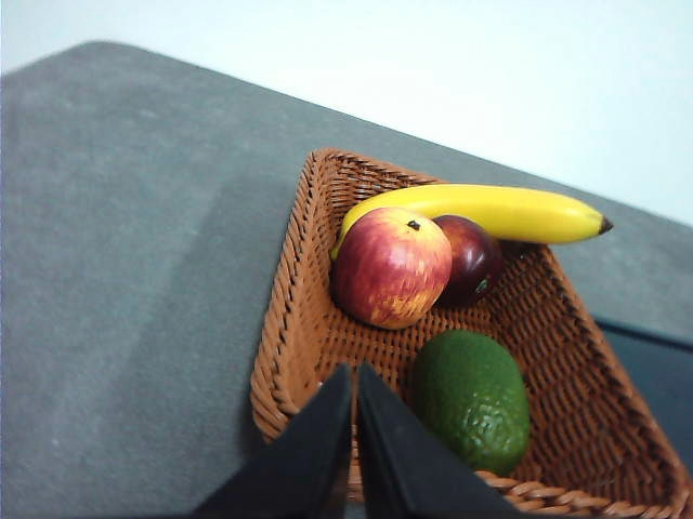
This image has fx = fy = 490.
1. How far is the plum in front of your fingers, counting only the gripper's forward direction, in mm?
Approximately 209 mm
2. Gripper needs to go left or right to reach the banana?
Right
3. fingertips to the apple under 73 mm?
No
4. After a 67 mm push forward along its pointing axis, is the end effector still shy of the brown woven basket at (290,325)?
Yes
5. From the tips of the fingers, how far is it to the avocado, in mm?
Approximately 113 mm
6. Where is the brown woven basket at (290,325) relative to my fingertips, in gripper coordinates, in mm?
Left: 29 mm, down: 32 mm, forward: 87 mm
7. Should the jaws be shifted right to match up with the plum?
Yes
